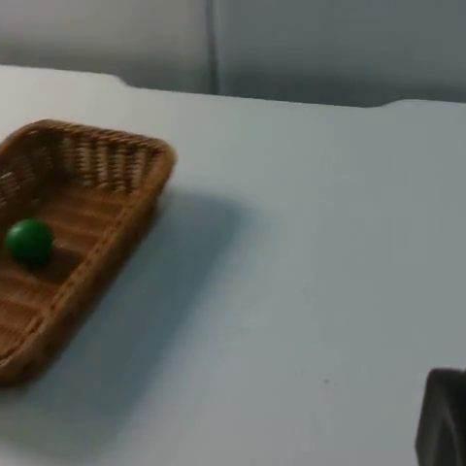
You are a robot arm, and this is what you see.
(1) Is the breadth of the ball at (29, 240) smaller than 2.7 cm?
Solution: No
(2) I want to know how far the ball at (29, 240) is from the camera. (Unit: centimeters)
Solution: I'd say 55.8 cm.
